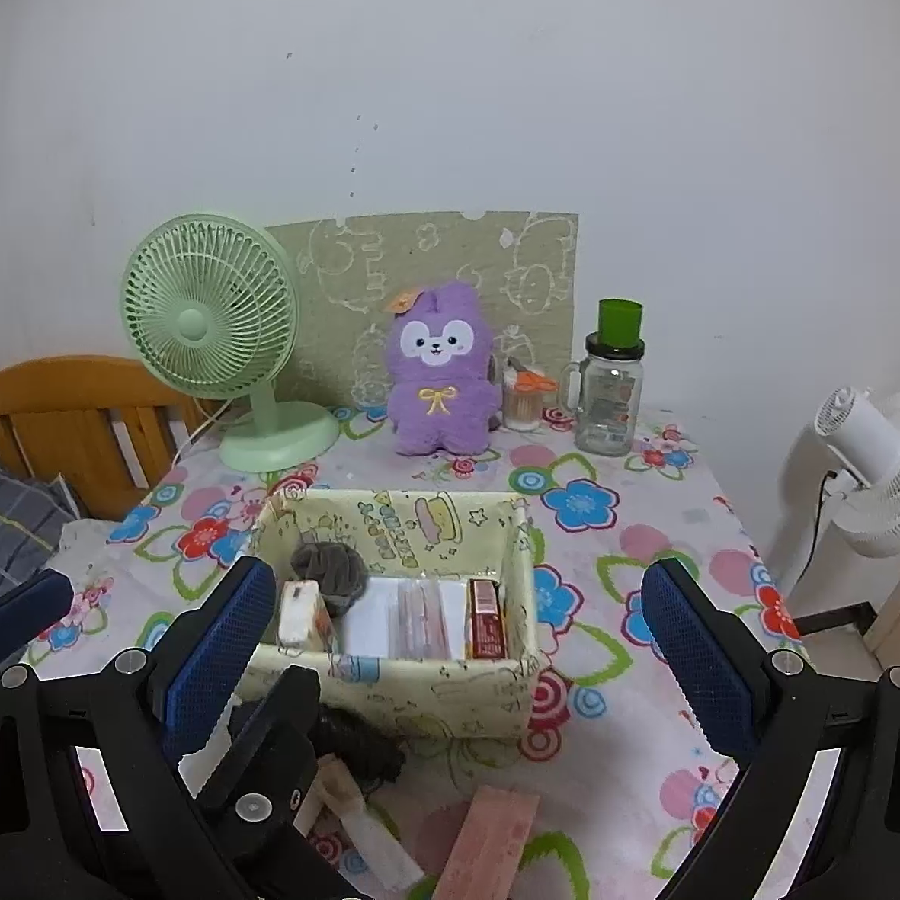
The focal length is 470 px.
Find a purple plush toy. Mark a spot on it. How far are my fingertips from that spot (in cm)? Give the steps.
Where the fingertips would meet: pixel (461, 561), depth ≈ 12.9 cm
Purple plush toy: pixel (442, 402), depth ≈ 55.8 cm
Ahead = object depth - fingertip depth = 55.8 - 12.9 = 42.9 cm
Right of the fingertips ≈ -1.9 cm
Down from the fingertips ≈ -7.1 cm
Distance = sqrt(ahead^2 + right^2 + down^2) = sqrt(42.9^2 + (-1.9)^2 + (-7.1)^2) = 43.5 cm
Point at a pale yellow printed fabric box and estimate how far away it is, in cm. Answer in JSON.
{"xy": [408, 533], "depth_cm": 36.1}
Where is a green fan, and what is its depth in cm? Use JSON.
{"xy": [209, 293], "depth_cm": 41.0}
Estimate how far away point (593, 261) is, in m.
0.595
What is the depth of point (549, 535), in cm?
44.5
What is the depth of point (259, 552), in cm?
31.1
